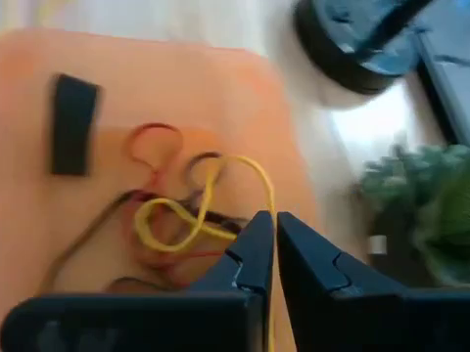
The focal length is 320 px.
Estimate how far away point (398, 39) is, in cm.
30.4
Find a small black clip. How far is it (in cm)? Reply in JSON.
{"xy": [72, 124], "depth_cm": 14.6}
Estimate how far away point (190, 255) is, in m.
0.18
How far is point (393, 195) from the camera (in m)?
0.23
